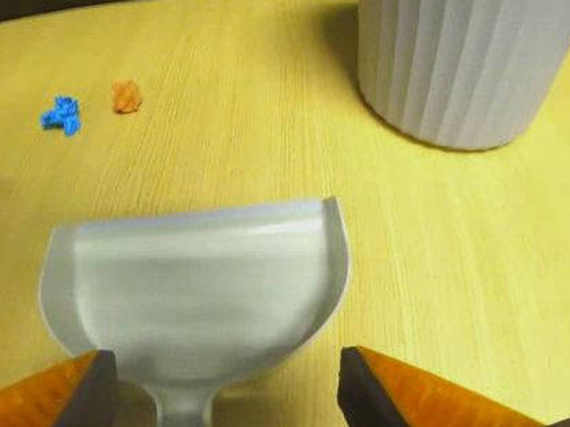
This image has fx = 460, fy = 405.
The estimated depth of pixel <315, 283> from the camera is 295 millimeters.
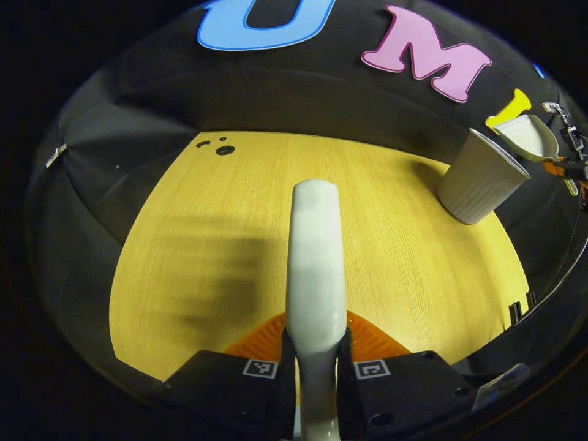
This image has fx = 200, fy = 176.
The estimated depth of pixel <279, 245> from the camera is 330 millimeters.
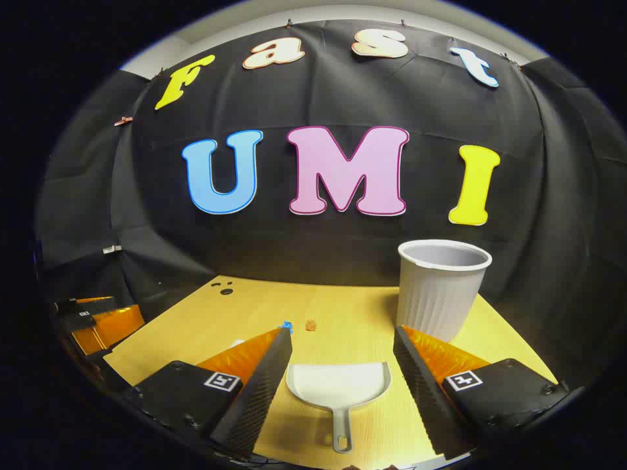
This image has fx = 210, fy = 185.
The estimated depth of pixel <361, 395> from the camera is 279 millimeters.
